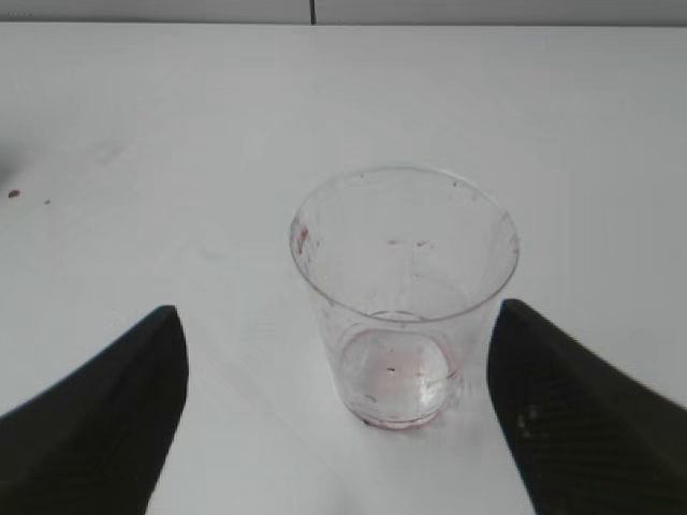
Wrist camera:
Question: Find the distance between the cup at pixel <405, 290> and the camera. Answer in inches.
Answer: roughly 10.1 in

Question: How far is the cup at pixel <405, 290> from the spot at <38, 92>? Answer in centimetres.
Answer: roughly 33.2 cm

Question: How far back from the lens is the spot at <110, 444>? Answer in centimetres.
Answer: roughly 8.3 cm

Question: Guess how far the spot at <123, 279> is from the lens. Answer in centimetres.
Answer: roughly 27.3 cm

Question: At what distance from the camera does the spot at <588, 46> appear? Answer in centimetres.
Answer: roughly 42.9 cm

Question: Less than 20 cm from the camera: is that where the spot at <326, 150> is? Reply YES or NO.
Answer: NO

